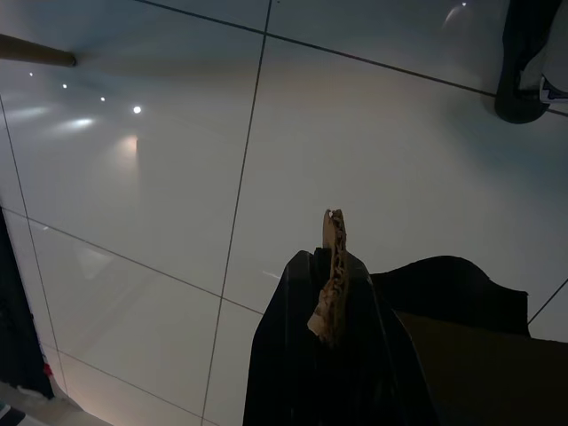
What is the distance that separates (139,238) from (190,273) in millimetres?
145

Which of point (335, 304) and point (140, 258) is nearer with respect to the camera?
point (335, 304)

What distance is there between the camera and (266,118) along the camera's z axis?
61.7 centimetres

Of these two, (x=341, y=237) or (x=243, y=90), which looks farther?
(x=243, y=90)

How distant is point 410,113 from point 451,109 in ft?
0.19

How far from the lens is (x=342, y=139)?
58.8 cm

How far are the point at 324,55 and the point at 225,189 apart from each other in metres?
0.31

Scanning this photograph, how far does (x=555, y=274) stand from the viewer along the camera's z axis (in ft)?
1.89

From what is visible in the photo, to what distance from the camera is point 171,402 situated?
1.11 m

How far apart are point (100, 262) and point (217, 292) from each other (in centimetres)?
32.2

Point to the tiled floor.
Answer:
(177, 177)

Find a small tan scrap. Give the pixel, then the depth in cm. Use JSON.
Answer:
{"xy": [330, 288], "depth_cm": 7.6}

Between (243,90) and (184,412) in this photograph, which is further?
(184,412)

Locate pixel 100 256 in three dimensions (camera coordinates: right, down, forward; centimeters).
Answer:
(-46.7, 11.6, 90.0)

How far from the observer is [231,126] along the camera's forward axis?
64.5 cm

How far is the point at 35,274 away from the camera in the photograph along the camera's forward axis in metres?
1.00

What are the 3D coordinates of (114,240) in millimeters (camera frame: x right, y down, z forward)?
(-418, 74, 868)

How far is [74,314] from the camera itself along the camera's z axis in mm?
1029

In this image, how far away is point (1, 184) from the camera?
892 mm
